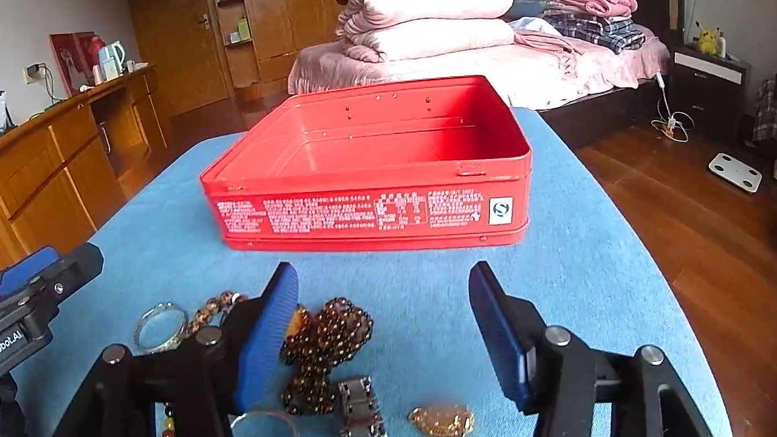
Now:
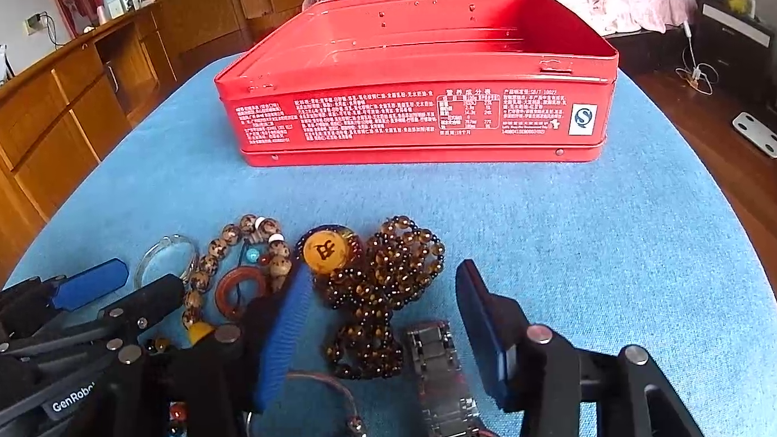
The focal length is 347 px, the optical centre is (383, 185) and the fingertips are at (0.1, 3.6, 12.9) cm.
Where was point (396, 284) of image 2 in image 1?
[333, 348]
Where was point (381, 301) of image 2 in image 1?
[321, 360]
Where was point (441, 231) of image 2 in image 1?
[374, 309]
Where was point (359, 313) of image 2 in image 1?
[304, 368]
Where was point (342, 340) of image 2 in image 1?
[292, 387]
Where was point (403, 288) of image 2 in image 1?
[338, 351]
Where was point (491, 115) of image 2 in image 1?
[420, 213]
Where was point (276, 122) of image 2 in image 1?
[249, 216]
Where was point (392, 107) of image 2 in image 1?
[339, 208]
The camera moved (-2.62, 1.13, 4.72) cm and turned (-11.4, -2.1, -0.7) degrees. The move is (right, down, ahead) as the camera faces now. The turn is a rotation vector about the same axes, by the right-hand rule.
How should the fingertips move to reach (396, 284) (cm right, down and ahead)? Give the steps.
Same point in image 1: (333, 348)
Lens distortion: too large to triangulate
Estimated depth ≈ 13.6 cm
Right of the camera = (x − centre x) × depth / focal length = (396 − 383) × 13.6 / 347 = 0.5 cm
Down from the camera = (y − centre y) × depth / focal length = (284 − 185) × 13.6 / 347 = 3.9 cm
From the fingertips = (right, down, depth) − fingertips = (0.5, 3.9, 13.6) − (0.1, 3.6, 12.9) = (0.4, 0.3, 0.7) cm
Would the fingertips close on that exact spot? maybe
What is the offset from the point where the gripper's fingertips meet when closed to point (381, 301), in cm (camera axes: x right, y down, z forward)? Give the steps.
Same point in image 1: (321, 360)
Lens distortion: too large to triangulate
Estimated depth ≈ 12.9 cm
Right of the camera ≈ -0.1 cm
Down from the camera ≈ 4.5 cm
From the fingertips = (right, down, depth) − fingertips = (-0.1, 4.5, 12.9) − (0.1, 3.6, 12.9) = (-0.2, 0.9, 0.0) cm
Would the fingertips close on that exact spot? yes
